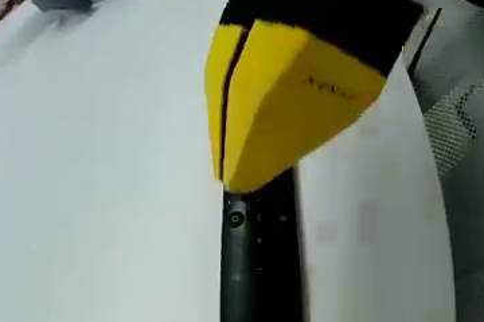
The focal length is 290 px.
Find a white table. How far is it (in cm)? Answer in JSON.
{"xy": [49, 220], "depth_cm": 15.7}
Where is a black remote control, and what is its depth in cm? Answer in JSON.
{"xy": [258, 287], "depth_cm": 11.5}
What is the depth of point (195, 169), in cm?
17.2
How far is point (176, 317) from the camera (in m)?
0.132
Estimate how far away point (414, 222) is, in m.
0.150
